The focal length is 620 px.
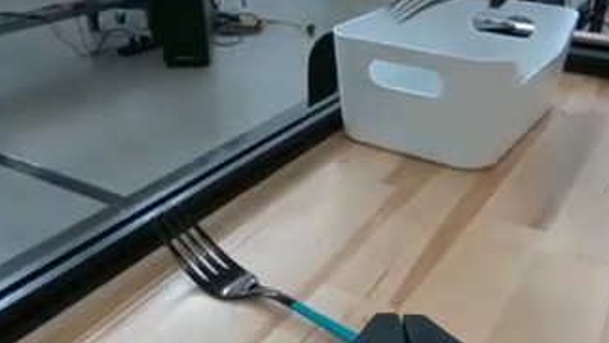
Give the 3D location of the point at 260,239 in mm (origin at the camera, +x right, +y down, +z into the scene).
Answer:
(-25, 40, 358)

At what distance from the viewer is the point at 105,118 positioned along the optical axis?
9.497 ft

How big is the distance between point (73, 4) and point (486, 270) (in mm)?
3826

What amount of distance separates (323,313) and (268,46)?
372.3 cm

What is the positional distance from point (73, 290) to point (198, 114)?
8.741ft

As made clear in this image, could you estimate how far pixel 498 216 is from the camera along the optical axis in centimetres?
37.5

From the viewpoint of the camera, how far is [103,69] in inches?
139.57

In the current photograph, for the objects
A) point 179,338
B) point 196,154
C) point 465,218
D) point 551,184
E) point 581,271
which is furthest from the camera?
point 196,154

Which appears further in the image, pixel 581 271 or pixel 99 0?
pixel 99 0

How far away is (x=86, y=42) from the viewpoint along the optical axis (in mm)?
3986

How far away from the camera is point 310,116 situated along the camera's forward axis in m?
0.483

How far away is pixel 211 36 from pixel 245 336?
347.3 cm

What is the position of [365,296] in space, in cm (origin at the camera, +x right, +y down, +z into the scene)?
(3.1, 6.4, 30.7)

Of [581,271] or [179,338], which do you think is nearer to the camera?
[179,338]

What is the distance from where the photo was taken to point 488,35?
1.875ft

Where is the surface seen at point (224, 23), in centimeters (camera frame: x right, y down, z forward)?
(-50.3, -94.6, 415.0)

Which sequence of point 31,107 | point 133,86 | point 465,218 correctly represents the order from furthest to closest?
point 133,86, point 31,107, point 465,218

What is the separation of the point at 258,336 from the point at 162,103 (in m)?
2.881

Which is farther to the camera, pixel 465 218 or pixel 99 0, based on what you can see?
pixel 99 0

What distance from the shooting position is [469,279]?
318 millimetres

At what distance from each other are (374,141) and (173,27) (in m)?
3.286

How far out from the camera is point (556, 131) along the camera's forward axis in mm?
494

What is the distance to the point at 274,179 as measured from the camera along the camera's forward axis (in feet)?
1.396
